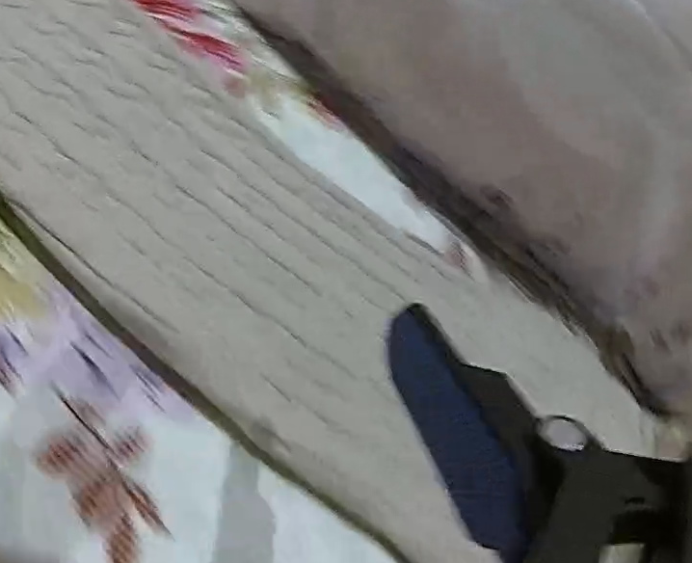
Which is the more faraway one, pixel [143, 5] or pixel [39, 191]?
pixel [143, 5]
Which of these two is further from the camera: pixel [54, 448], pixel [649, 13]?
pixel [649, 13]
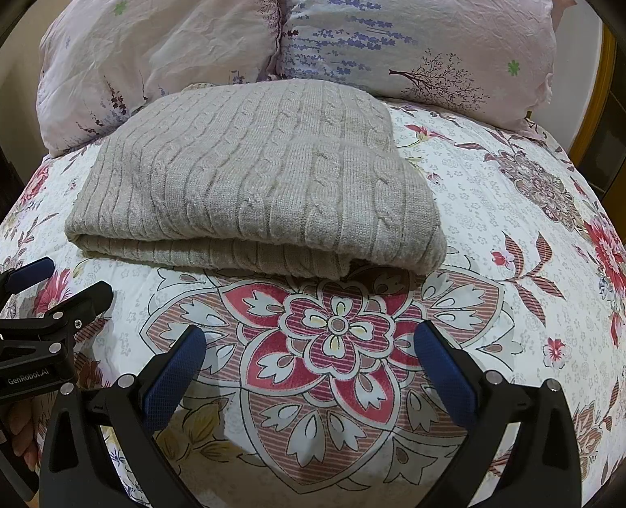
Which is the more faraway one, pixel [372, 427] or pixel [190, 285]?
pixel [190, 285]
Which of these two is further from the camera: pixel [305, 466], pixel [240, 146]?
pixel [240, 146]
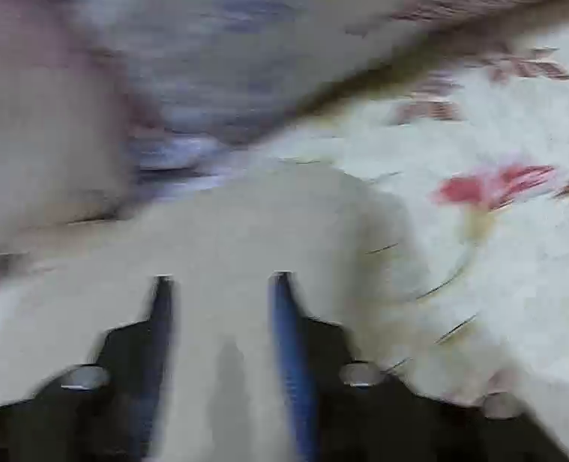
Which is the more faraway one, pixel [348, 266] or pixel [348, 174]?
pixel [348, 174]
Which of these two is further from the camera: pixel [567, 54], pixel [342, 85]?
pixel [342, 85]
